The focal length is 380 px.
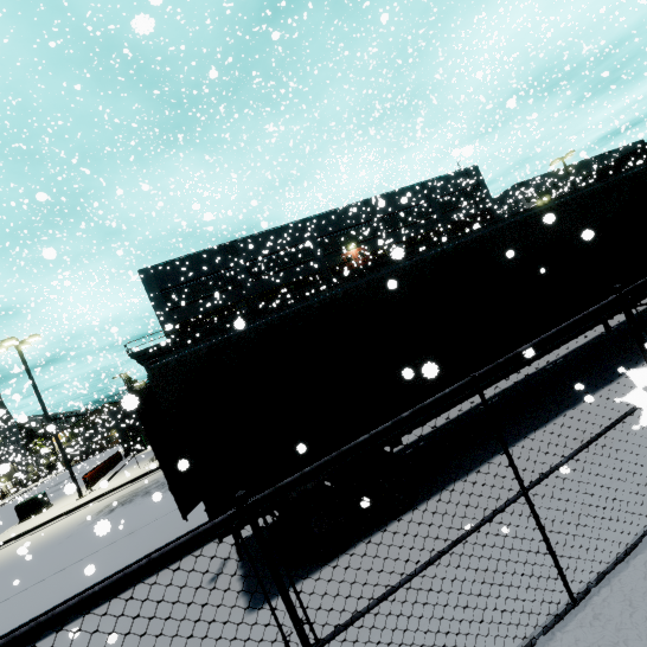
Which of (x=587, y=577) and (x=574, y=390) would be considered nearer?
(x=587, y=577)

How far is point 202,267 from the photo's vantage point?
35.0 meters

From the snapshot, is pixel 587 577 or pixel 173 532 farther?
pixel 173 532

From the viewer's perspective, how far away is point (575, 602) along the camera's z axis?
3.10m

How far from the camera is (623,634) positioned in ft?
8.71

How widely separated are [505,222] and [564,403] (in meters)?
3.96

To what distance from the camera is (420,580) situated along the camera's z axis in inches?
181

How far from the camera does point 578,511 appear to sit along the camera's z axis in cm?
421

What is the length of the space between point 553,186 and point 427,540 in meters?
87.7

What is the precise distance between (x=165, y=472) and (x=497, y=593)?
5.51 metres

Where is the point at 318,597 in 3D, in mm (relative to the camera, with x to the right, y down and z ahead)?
(-83, 3763, 5082)

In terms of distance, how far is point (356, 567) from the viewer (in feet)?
17.8

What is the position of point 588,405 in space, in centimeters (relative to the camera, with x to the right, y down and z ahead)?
(510, 158, 744)

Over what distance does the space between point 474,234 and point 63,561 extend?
582 inches

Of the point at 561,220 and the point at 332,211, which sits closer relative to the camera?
the point at 561,220

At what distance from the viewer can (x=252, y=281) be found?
36.3 metres

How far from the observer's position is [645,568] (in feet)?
10.3

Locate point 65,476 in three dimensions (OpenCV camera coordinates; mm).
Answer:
(-36648, 21653, 51946)

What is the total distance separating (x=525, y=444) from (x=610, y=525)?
10.4 feet

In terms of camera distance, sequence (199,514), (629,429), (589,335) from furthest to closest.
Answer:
(589,335), (199,514), (629,429)

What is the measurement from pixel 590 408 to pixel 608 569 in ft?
15.8

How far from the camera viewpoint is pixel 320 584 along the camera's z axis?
5.35 m

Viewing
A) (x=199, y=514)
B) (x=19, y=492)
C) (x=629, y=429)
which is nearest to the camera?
(x=629, y=429)
